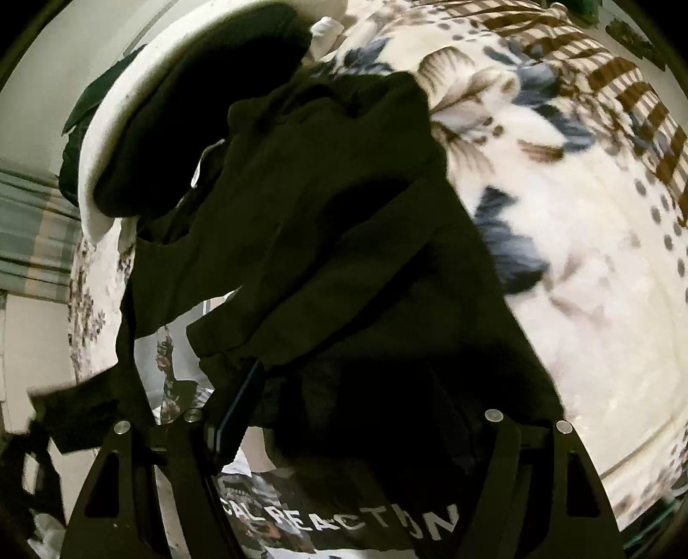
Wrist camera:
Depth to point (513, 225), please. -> 11.8 cm
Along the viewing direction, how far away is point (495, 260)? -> 12.2 cm
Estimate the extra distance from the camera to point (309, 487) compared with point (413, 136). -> 3.4 cm
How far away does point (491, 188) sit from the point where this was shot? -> 12.6 cm
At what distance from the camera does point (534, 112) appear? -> 10.7 cm
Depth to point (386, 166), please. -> 11.9 cm
